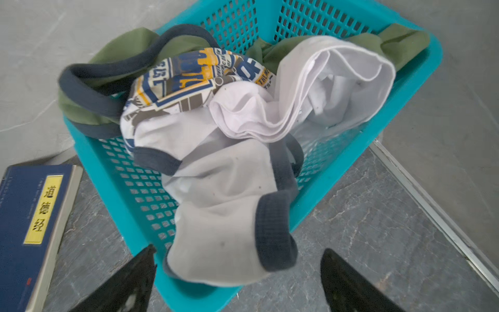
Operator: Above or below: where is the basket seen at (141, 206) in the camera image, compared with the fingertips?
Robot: Above
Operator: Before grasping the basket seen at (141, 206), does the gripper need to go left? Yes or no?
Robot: Yes
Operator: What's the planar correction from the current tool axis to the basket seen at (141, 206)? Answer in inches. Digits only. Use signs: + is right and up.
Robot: -3.6, -1.1
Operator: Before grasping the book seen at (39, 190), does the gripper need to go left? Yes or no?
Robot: Yes
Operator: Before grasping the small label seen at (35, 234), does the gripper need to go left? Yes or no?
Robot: Yes
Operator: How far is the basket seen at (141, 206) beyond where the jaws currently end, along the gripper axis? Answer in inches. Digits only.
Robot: 2.7
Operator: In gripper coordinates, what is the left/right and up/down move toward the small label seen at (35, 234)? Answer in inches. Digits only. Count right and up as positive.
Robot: -11.2, -4.6
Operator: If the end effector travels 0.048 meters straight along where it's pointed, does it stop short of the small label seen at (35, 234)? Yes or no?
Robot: Yes
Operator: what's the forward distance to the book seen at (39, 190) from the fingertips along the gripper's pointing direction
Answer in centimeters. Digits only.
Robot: 16.0
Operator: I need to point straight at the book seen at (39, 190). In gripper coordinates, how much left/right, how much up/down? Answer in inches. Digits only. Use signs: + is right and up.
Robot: -12.0, -3.0
